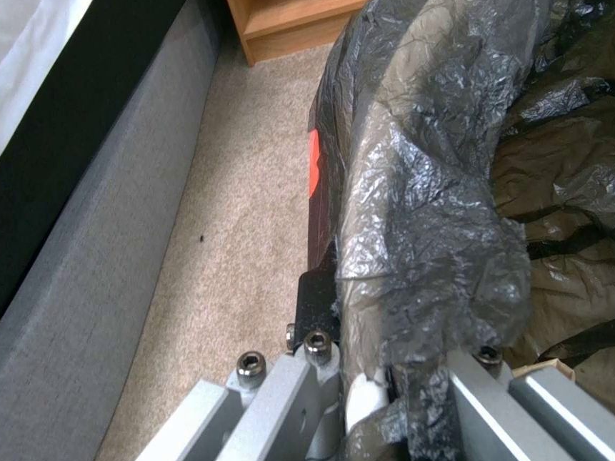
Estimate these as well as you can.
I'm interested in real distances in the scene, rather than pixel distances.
Operator: Work out how far the point at (116, 90) is from the point at (52, 51).
Robot: 150 millimeters
Operator: What distance is there between the point at (65, 399) and the point at (131, 284)?
Robot: 154 millimeters
Operator: How far does the camera sit from the point at (231, 32)?
Robot: 1036 millimeters
